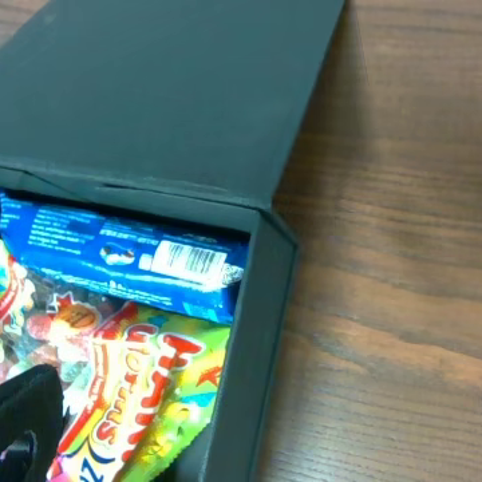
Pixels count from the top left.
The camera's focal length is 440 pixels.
Ignoring sideways offset, the blue packet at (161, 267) is ahead of the fingertips along the approach axis by 11.5 cm.
Measured against the claw, the blue packet lies left.
